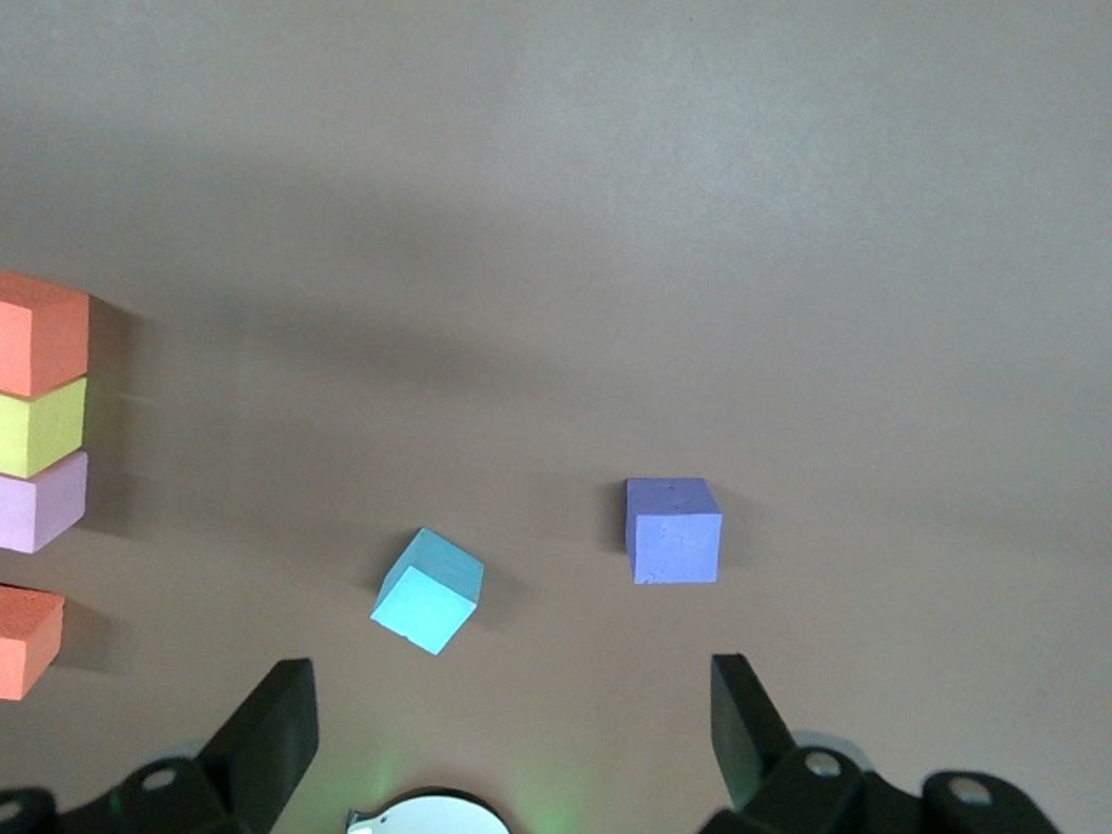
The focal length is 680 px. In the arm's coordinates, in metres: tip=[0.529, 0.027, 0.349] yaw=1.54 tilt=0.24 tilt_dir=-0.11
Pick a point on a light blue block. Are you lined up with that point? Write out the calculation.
Light blue block: at (430, 591)
Going straight down, the gripper lands at: (548, 335)
Error right in the picture ≈ -0.089 m
Error up in the picture ≈ -0.183 m
Picture right, in the arm's axes = (cos(yaw), sin(yaw)) = (cos(1.54), sin(1.54)) = (0.031, 1.000)
Picture up, in the arm's axes = (-sin(yaw), cos(yaw)) = (-1.000, 0.031)
Move = error right × picture right + error up × picture up = -0.089 × (0.031, 1.000) + (-0.183) × (-1.000, 0.031) = (0.180, -0.095) m
Target = tip + move = (0.529, 0.027) + (0.180, -0.095) = (0.709, -0.068) m
Distance to move = √(0.180² + (-0.095)²) = 0.204 m
Lined up (within 0.02 m)? 0.204 ≥ 0.02, so no
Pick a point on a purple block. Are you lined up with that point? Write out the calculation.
Purple block: at (673, 516)
Going straight down, the gripper lands at: (548, 335)
Error right in the picture ≈ 0.090 m
Error up in the picture ≈ -0.120 m
Picture right, in the arm's axes = (cos(yaw), sin(yaw)) = (cos(1.54), sin(1.54)) = (0.031, 1.000)
Picture up, in the arm's axes = (-sin(yaw), cos(yaw)) = (-1.000, 0.031)
Move = error right × picture right + error up × picture up = 0.090 × (0.031, 1.000) + (-0.120) × (-1.000, 0.031) = (0.123, 0.086) m
Target = tip + move = (0.529, 0.027) + (0.123, 0.086) = (0.652, 0.113) m
Distance to move = √(0.123² + 0.086²) = 0.150 m
Lined up (within 0.02 m)? 0.150 ≥ 0.02, so no
